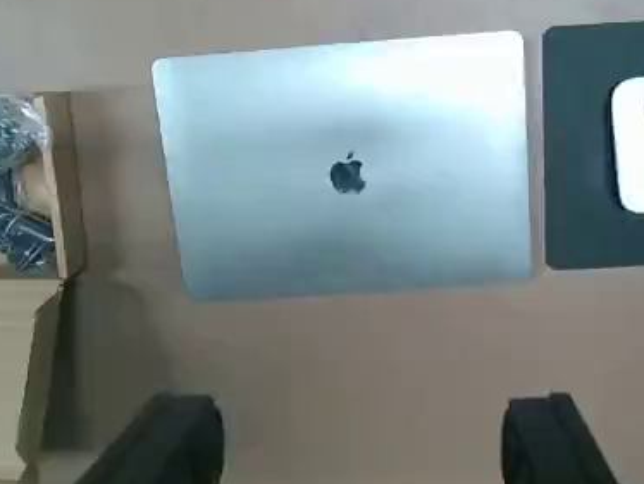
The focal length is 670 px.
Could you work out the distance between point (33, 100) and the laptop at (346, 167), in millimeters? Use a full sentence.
The distance separating point (33, 100) and the laptop at (346, 167) is roughly 252 millimeters.
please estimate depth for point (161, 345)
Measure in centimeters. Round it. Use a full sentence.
Seen from the camera, point (161, 345) lies at a depth of 64 centimeters.
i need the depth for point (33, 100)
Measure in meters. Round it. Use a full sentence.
Point (33, 100) sits 0.55 meters from the camera.
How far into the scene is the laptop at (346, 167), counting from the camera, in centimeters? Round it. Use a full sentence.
From where the picture was taken, the laptop at (346, 167) is about 56 centimeters away.
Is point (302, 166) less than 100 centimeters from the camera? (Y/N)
Y
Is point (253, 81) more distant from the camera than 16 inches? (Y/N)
Y
